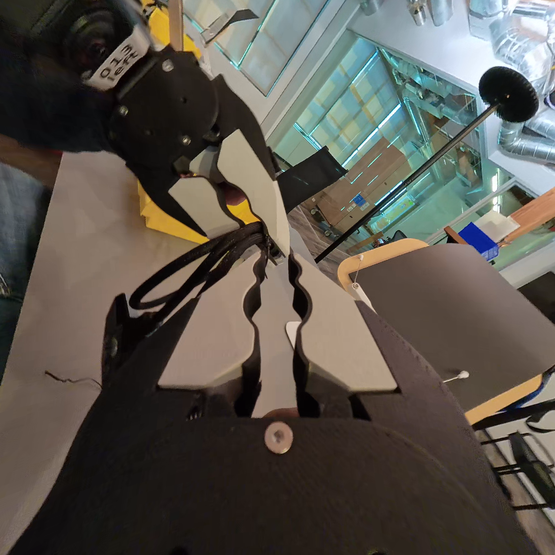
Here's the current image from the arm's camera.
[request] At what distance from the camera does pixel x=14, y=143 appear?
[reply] 111.1cm
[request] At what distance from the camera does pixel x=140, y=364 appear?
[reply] 6.8cm
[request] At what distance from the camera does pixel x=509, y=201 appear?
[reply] 388.1cm
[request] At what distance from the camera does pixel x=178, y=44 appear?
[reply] 105.6cm
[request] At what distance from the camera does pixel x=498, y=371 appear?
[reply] 39.0cm
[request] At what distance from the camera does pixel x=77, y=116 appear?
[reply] 20.3cm
